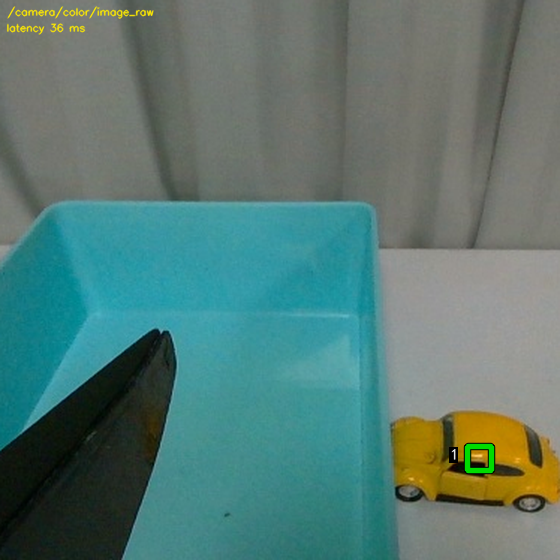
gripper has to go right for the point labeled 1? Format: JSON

{"answer": true}

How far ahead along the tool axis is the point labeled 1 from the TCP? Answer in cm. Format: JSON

{"answer_cm": 14.3}

